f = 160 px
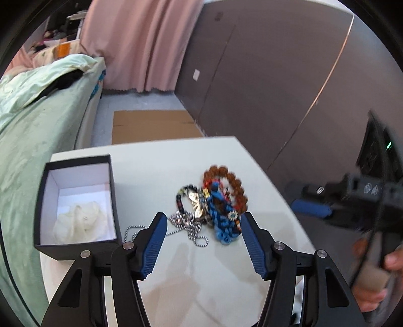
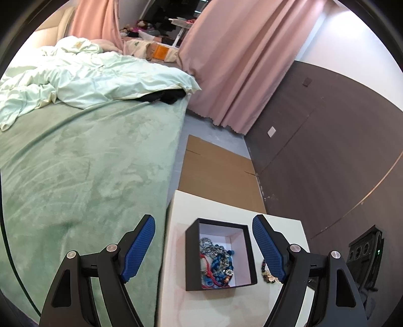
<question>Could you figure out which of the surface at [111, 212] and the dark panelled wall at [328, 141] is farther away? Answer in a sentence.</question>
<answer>Between the surface at [111, 212] and the dark panelled wall at [328, 141], the one lying at greater depth is the dark panelled wall at [328, 141].</answer>
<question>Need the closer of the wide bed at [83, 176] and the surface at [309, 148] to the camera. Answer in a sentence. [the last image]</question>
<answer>Weighing the wide bed at [83, 176] against the surface at [309, 148] for camera distance, the nearer is the wide bed at [83, 176].</answer>
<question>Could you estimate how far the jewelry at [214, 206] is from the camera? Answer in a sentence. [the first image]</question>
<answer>Looking through the camera, the jewelry at [214, 206] is about 21.4 cm away.</answer>
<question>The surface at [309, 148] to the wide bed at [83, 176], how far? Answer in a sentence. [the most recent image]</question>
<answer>The Euclidean distance from the surface at [309, 148] to the wide bed at [83, 176] measures 115.5 cm.</answer>
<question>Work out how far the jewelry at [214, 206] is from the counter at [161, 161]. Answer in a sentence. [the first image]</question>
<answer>The real-world distance between the jewelry at [214, 206] and the counter at [161, 161] is approximately 12.9 cm.</answer>
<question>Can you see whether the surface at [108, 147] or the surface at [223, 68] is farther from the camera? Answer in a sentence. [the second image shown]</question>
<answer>Looking at the surface at [108, 147] and the surface at [223, 68], the one further back is the surface at [223, 68].</answer>
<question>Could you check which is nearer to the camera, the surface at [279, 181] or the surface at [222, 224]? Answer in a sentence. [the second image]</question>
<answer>The nearer to the camera, of the surface at [279, 181] and the surface at [222, 224], is the surface at [222, 224].</answer>
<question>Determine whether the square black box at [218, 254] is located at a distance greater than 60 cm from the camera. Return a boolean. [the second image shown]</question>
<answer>False</answer>
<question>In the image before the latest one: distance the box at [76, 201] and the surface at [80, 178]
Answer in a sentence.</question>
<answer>In the real scene, the box at [76, 201] and the surface at [80, 178] are separated by 3.5 cm, point to point.</answer>
